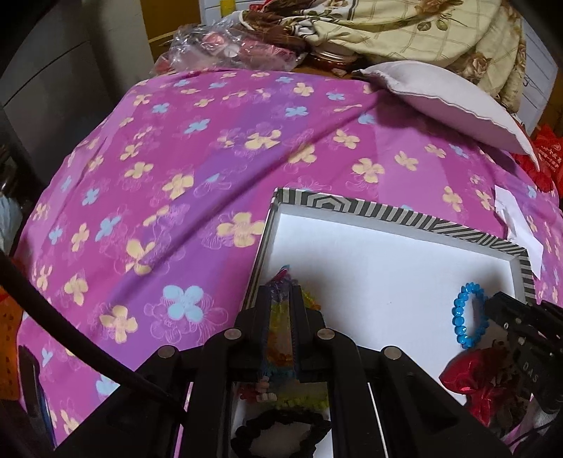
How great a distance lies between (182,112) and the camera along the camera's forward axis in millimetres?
312

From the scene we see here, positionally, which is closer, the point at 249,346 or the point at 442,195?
the point at 249,346

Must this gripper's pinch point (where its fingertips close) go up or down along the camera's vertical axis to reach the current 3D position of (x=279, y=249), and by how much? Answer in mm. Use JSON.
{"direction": "up", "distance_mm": 23}

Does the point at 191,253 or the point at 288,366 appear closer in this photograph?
the point at 288,366

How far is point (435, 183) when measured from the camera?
0.231 meters

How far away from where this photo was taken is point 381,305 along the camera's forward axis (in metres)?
0.158

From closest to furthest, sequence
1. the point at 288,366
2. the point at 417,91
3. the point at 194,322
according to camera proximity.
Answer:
the point at 288,366, the point at 194,322, the point at 417,91

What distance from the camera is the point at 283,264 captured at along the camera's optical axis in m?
0.177

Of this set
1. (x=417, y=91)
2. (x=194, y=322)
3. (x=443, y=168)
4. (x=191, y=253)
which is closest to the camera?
(x=194, y=322)

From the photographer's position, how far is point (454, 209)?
212mm

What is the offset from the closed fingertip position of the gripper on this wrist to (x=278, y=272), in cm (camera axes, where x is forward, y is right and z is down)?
(4.2, -0.2, -0.6)

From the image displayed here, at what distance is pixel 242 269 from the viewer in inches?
7.01

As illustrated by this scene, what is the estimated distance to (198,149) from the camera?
259 millimetres

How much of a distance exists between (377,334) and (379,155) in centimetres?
21.7

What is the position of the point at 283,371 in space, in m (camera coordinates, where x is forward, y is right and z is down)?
(0.130, 0.001, 0.094)

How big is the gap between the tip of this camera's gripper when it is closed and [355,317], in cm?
6.9

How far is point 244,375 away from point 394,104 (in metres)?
0.471

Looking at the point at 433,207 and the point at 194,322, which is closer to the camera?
the point at 194,322

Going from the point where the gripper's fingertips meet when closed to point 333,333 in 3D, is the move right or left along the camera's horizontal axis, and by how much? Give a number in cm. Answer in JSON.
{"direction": "right", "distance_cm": 2.1}

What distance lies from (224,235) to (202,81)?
43.2 cm

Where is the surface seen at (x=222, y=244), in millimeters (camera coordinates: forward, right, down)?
(189, -53, 7)

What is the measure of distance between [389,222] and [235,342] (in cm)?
16.2

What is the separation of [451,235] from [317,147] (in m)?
0.188

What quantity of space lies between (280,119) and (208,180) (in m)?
0.164

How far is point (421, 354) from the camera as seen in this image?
0.135 metres

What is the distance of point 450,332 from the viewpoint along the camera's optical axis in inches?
5.55

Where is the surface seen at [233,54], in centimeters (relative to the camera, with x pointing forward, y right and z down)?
(46.8, -14.6, -54.9)
